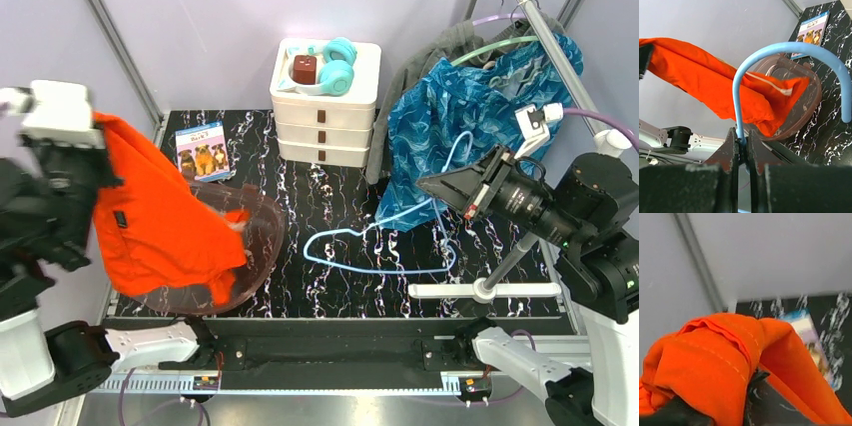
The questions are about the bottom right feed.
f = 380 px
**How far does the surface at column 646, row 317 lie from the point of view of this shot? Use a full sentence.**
Seen from the camera, the surface at column 646, row 317 lies at a depth of 0.653 m.

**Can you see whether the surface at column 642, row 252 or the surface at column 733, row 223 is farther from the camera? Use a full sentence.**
Of the surface at column 642, row 252 and the surface at column 733, row 223, the one with the larger depth is the surface at column 733, row 223.

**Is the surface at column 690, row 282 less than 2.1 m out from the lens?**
Yes.

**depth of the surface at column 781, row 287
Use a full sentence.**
The surface at column 781, row 287 has a depth from the camera of 0.953 m.

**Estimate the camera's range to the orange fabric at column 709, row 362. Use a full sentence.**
The distance between the camera and the orange fabric at column 709, row 362 comes out to 0.093 m.

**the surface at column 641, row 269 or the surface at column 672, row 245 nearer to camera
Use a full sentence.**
Of the surface at column 641, row 269 and the surface at column 672, row 245, nearest the camera position is the surface at column 641, row 269.

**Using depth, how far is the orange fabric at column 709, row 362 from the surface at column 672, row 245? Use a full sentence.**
The distance of the orange fabric at column 709, row 362 from the surface at column 672, row 245 is about 0.709 m.

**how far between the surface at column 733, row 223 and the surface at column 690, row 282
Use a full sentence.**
A straight line from the surface at column 733, row 223 to the surface at column 690, row 282 would be 0.163 m long.

